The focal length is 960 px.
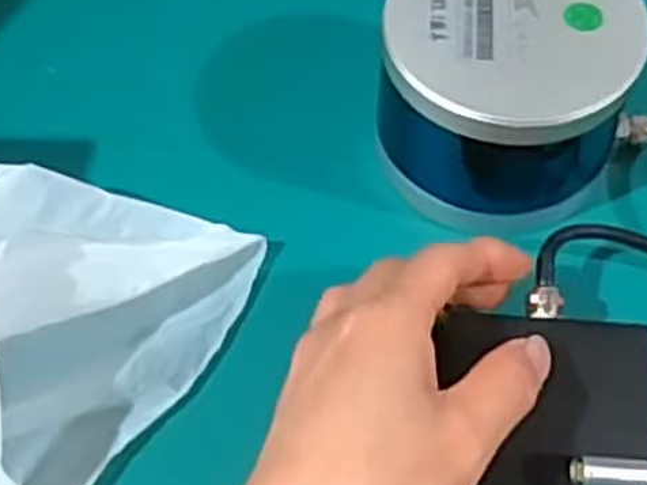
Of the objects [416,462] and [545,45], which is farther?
[545,45]

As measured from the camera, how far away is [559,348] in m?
0.344

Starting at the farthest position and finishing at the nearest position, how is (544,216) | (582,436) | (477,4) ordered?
(544,216)
(477,4)
(582,436)

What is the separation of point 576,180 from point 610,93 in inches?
2.19

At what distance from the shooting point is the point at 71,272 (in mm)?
353

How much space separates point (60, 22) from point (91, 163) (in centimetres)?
9.1

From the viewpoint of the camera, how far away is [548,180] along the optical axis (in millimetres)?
393

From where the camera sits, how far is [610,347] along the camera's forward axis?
34.2cm

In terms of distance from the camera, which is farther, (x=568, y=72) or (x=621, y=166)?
(x=621, y=166)

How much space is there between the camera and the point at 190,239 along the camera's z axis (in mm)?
385

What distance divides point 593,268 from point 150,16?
0.250m

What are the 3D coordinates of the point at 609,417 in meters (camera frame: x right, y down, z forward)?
(0.098, 0.060, 0.336)

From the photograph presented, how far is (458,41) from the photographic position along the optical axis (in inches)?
14.17

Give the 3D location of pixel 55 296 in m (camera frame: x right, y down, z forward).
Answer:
(-0.099, 0.020, 0.348)

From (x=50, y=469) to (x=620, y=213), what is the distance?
0.838 feet

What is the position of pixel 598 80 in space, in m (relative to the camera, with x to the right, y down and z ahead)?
(0.100, -0.059, 0.353)

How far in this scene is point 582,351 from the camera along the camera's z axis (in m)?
0.343

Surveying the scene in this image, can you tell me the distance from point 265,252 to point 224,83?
0.359 feet

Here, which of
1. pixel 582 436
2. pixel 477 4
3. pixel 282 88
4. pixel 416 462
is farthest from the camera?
pixel 282 88

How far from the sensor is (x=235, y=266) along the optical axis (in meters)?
0.393

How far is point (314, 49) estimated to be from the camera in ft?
1.563

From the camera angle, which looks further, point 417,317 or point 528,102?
point 528,102
